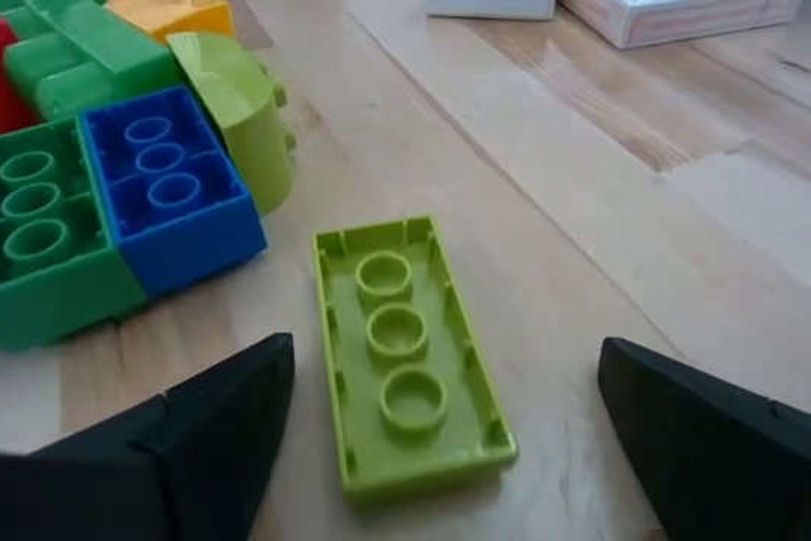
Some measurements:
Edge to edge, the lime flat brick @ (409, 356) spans 0.031m.
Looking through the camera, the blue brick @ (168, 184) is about 0.116m away.
